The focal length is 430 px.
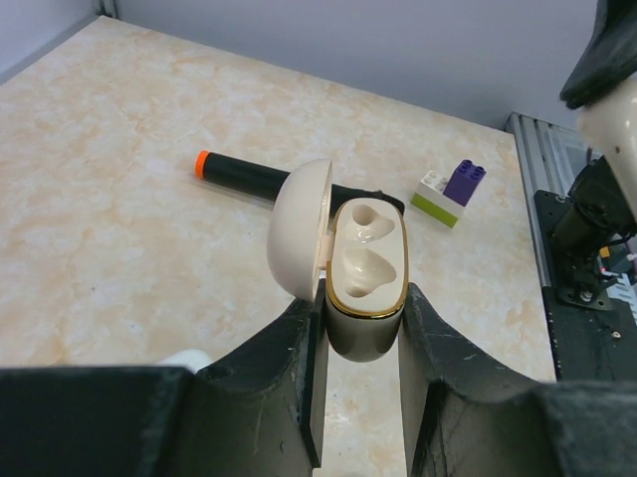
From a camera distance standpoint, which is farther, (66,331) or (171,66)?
(171,66)

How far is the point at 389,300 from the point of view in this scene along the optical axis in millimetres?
111

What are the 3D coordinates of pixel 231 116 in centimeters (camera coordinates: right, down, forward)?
(-11.8, -16.9, 60.9)

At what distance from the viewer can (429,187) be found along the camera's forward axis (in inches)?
20.63

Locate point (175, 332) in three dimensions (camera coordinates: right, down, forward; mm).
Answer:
(-125, 84, 396)

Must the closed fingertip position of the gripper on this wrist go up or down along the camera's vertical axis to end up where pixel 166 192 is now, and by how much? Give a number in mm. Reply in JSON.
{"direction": "up", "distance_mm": 71}

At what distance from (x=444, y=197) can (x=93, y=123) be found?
0.44m

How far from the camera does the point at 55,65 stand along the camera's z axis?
62.0 centimetres

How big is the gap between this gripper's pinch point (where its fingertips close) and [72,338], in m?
0.33

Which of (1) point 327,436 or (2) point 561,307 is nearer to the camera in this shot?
(1) point 327,436

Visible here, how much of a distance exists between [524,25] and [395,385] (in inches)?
23.22

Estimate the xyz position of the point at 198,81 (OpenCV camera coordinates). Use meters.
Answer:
(-0.174, -0.230, 0.650)

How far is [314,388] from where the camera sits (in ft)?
0.33

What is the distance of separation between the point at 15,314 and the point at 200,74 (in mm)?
424

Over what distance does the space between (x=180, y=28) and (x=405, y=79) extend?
40.0 centimetres

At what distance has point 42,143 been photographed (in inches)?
20.50

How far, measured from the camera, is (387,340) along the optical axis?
0.12m

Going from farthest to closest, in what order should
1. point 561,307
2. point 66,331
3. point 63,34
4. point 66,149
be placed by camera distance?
1. point 63,34
2. point 66,149
3. point 561,307
4. point 66,331

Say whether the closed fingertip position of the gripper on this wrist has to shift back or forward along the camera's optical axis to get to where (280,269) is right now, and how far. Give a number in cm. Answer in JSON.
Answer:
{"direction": "back", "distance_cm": 3.4}

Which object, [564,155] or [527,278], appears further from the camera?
[564,155]

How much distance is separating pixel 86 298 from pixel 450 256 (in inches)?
14.97

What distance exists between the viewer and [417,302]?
4.56 inches

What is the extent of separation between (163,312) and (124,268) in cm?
6.3

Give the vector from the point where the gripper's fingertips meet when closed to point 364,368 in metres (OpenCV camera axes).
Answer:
(0.029, 0.102, 0.251)

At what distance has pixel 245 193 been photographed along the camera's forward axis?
20.23 inches

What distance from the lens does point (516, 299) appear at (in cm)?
47.8

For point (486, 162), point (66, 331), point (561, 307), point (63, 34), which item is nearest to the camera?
point (66, 331)
